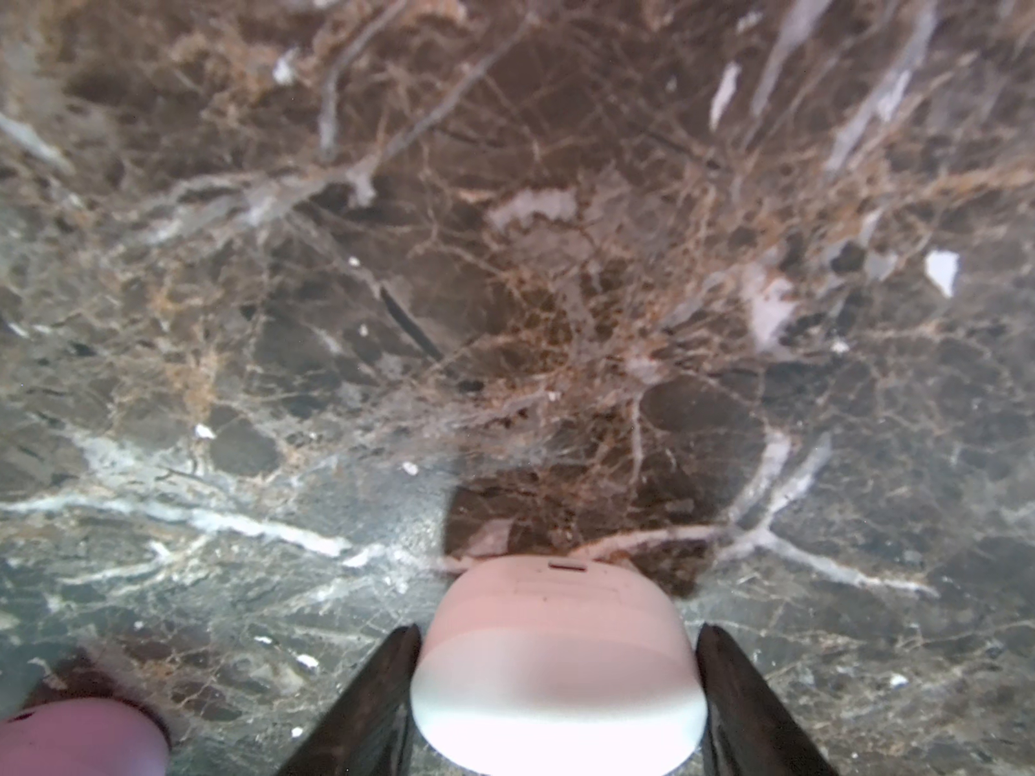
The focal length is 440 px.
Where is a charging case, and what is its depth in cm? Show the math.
Position in the image: (555, 683)
Endpoints: (417, 666), (697, 666)
Span in the image = 697 - 417 = 280 px
Real span ≈ 5.4 cm
Depth = focal length × real span / span in the image = 440 × 5.4 / 280 = 8.5 cm
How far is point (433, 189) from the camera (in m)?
0.078
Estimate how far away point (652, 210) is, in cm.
7.8
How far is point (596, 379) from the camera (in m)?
0.089
